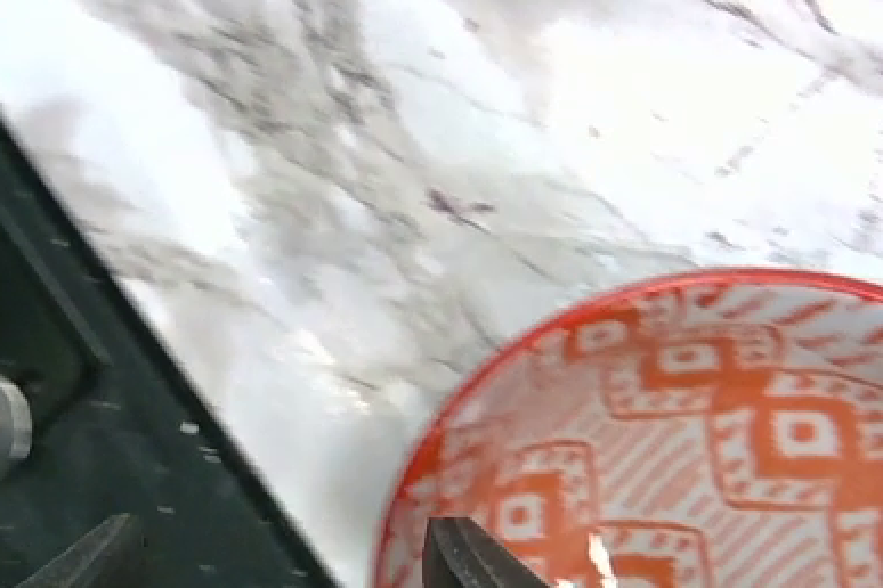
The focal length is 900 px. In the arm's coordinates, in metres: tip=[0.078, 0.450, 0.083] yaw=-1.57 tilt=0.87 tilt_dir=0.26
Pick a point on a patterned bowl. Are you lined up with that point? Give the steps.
Patterned bowl: at (781, 470)
Going straight down, the gripper lands at: (374, 488)
Offset right in the image ≈ 0.084 m
Offset up in the image ≈ 0.007 m
Image right, in the arm's axes = (cos(yaw), sin(yaw)) = (cos(-1.57), sin(-1.57)) = (0.001, -1.000)
Image up, in the arm's axes = (-sin(yaw), cos(yaw)) = (1.000, 0.001)
Move = offset right · image right + offset up · image up = 0.084 · (0.001, -1.000) + 0.007 · (1.000, 0.001) = (0.007, -0.084) m
New position = tip + move = (0.078, 0.450) + (0.007, -0.084) = (0.085, 0.366) m
Distance to move = √(0.007² + (-0.084)²) = 0.084 m
Lined up (within 0.02 m)? 0.084 ≥ 0.02, so no
